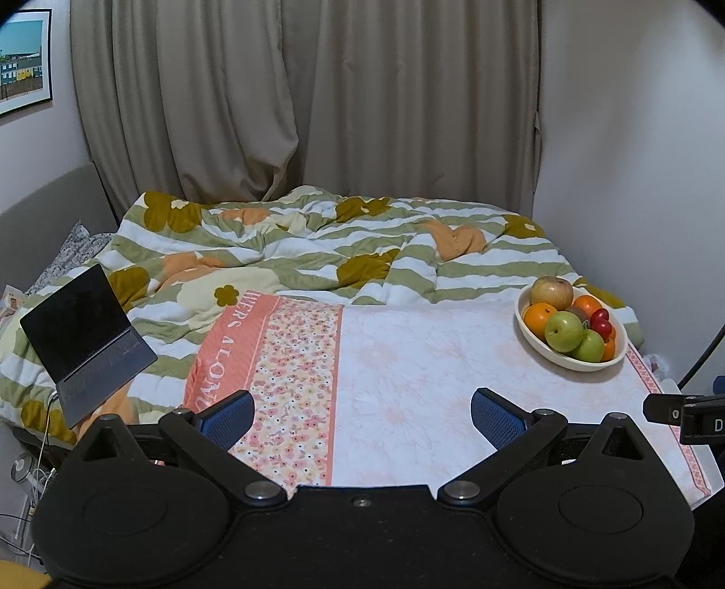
### If I'm looking through this camera, how far away is the surface at (393, 400)?
The picture puts the surface at (393, 400) at a depth of 39.0cm.

### What's the depth to the green floral quilt located at (317, 245)?
By my estimate, the green floral quilt located at (317, 245) is 101.4cm from the camera.

### quick check: the open laptop located at (89, 331) or the surface at (317, 122) closer to cam?
Checking the open laptop located at (89, 331) against the surface at (317, 122), the one with less depth is the open laptop located at (89, 331).

### How much distance separates the camera from the surface at (105, 426)?
The surface at (105, 426) is at a depth of 7.6cm.

### The surface at (358, 282) vs the surface at (584, 421), which is nearer the lens?
Depth-wise, of the surface at (358, 282) and the surface at (584, 421), the nearer is the surface at (584, 421).

### Does the gap between the lens and the surface at (188, 280) exceed 50cm? Write 1 for yes and 0 for no.
1

### Work out how far the green floral quilt located at (317, 245) is from the open laptop located at (89, 331).
The 3D distance between the green floral quilt located at (317, 245) and the open laptop located at (89, 331) comes to 72.2cm.

### How far away does the surface at (224, 191) sit from the point where this was shot?
The scene depth at the surface at (224, 191) is 135.0cm.

